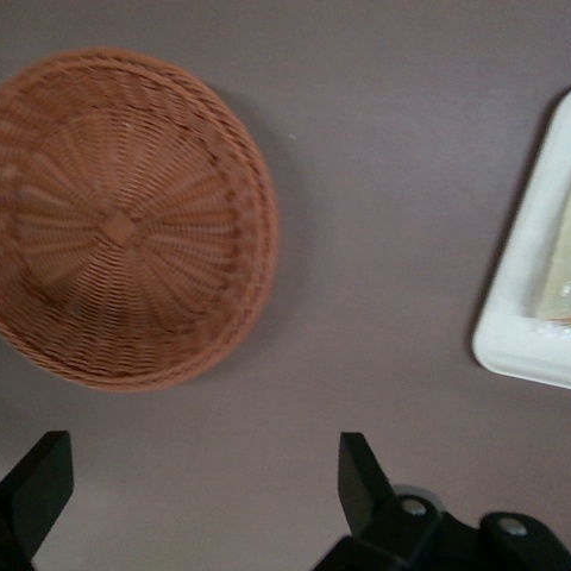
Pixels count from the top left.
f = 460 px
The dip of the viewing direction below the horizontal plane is 76°.
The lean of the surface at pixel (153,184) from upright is 88°.
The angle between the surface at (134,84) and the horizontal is 59°.
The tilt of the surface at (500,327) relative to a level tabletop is 1°.
